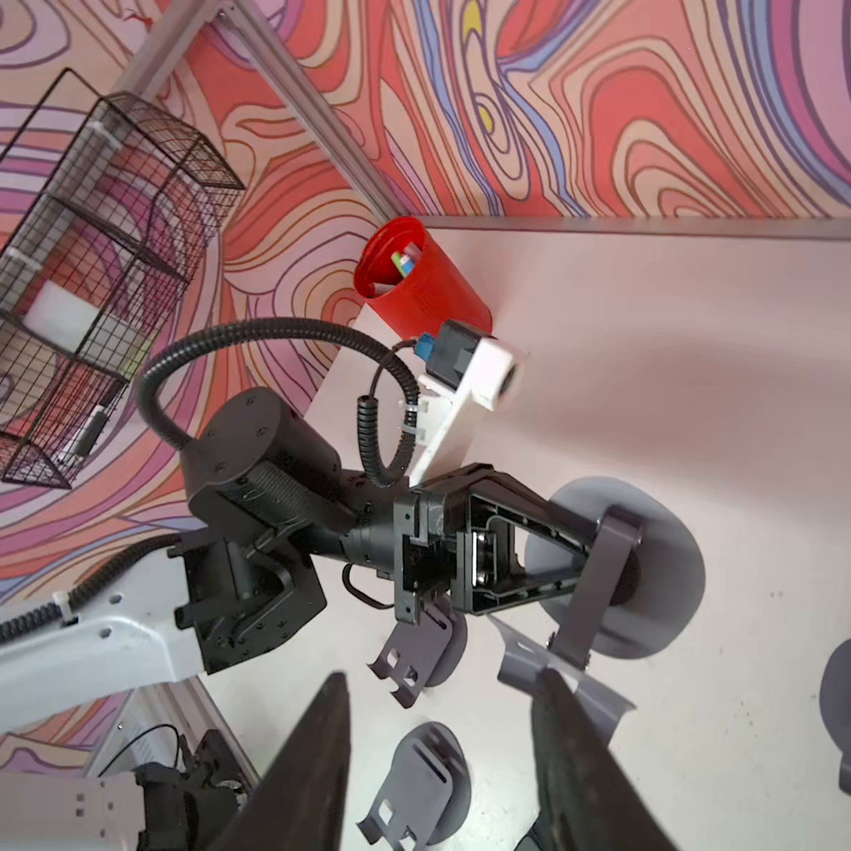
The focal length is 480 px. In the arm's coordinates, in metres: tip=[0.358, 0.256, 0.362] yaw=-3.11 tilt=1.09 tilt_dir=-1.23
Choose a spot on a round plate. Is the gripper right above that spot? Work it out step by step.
Round plate: at (641, 625)
Spot straight below the gripper: (682, 725)
Error right in the picture ≈ 0.011 m (as if seen from straight overhead; perspective puts the point's pixel left of the landing spot)
Error up in the picture ≈ 0.039 m
Picture right, in the arm's axes = (cos(yaw), sin(yaw)) = (cos(-3.11), sin(-3.11)) = (-1.000, -0.032)
Picture up, in the arm's axes = (-sin(yaw), cos(yaw)) = (0.032, -1.000)
Move = error right * picture right + error up * picture up = 0.011 * (-1.000, -0.032) + 0.039 * (0.032, -1.000) = (-0.010, -0.039) m
Target = tip + move = (0.358, 0.256) + (-0.010, -0.039) = (0.348, 0.217) m
Distance to move = sqrt((-0.010)^2 + (-0.039)^2) = 0.040 m
Lined up (within 0.02 m)? 0.040 >= 0.02, so no
